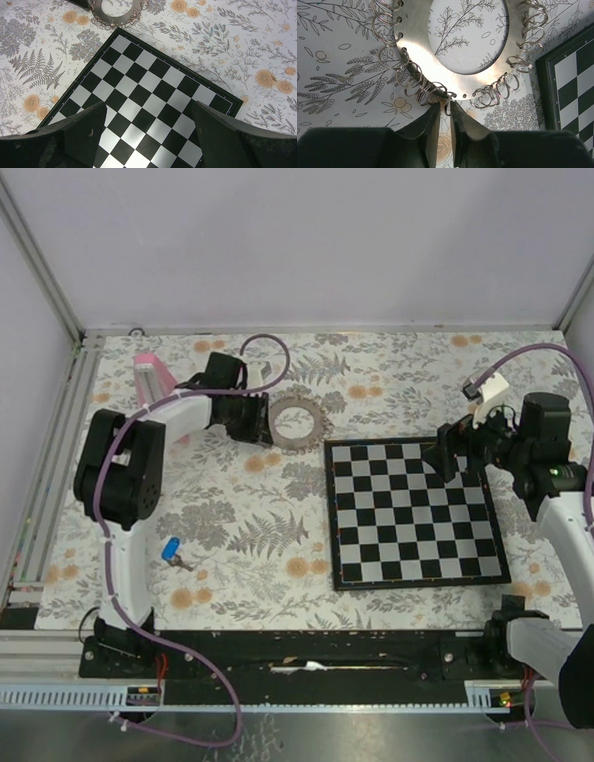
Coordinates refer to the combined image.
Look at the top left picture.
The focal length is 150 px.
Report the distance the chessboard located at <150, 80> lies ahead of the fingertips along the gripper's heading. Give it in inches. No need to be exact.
5 inches.
